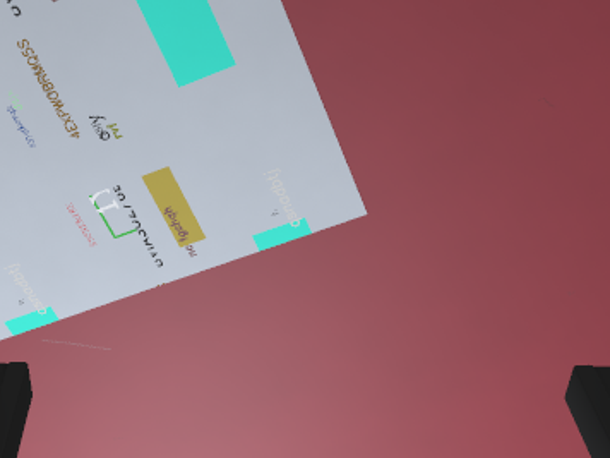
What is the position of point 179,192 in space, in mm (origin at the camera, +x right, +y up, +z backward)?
(-65, 18, -443)

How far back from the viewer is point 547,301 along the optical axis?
494mm

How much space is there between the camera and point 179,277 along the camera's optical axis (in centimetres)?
47.1

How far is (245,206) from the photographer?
44.9 centimetres

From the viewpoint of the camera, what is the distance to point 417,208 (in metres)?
0.46

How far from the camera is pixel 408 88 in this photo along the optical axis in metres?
0.42

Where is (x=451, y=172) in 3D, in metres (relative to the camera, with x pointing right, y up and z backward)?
(0.073, 0.029, -0.446)

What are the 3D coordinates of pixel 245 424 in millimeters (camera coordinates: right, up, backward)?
(-36, -119, -533)

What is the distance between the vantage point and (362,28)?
0.40m

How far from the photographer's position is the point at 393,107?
1.392 ft

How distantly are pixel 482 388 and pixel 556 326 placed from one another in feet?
0.19

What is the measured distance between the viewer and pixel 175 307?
1.583ft

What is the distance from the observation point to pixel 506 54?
16.27 inches

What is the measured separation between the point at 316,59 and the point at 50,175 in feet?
0.48

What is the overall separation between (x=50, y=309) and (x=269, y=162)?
153 millimetres
